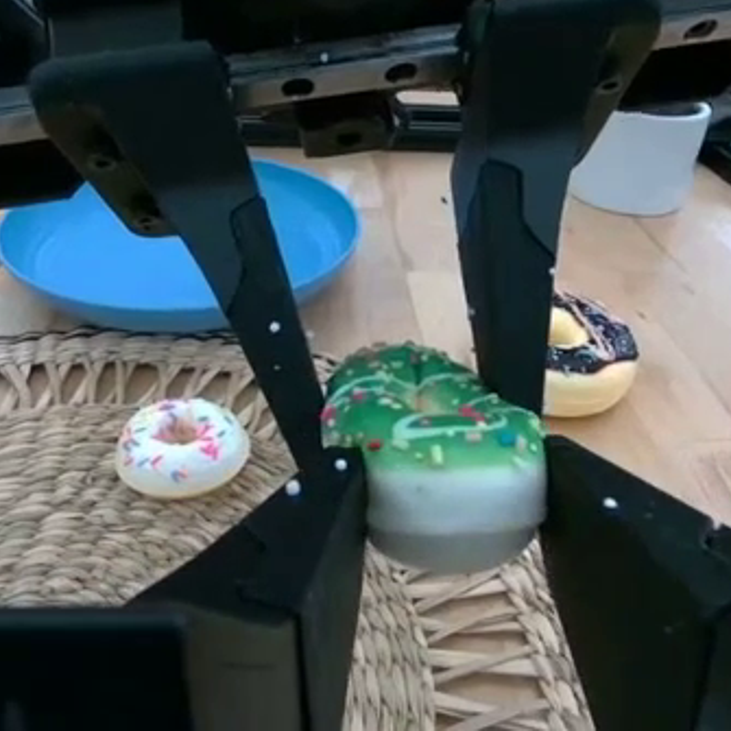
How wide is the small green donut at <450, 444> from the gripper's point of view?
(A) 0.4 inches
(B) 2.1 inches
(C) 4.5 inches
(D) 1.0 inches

D

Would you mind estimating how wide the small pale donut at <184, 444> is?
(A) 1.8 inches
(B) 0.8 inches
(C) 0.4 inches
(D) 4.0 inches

A

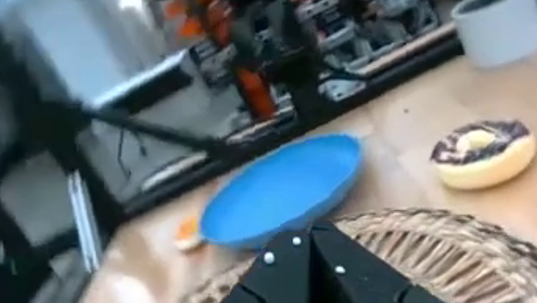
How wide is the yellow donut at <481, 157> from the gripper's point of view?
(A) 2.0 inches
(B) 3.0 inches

B

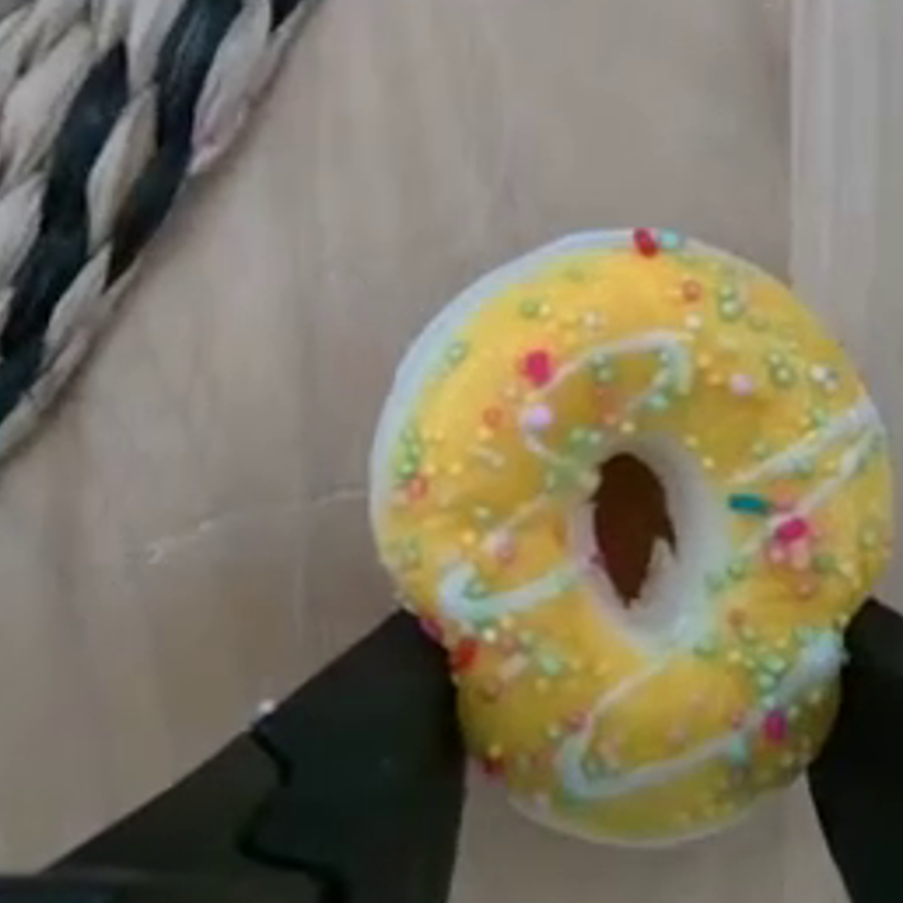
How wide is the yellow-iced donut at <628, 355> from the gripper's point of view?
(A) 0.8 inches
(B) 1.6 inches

B

